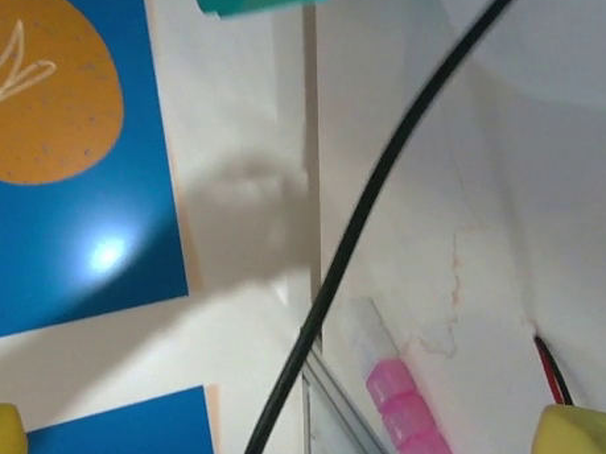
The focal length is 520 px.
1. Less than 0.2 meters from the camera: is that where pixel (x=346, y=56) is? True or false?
false
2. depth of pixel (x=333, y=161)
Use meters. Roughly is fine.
0.44 meters
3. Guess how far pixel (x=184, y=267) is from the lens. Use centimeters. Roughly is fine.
52 centimeters
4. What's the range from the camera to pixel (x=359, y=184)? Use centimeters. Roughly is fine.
41 centimeters
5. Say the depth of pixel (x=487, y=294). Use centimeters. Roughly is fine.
29 centimeters
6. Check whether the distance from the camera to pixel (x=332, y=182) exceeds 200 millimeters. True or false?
true
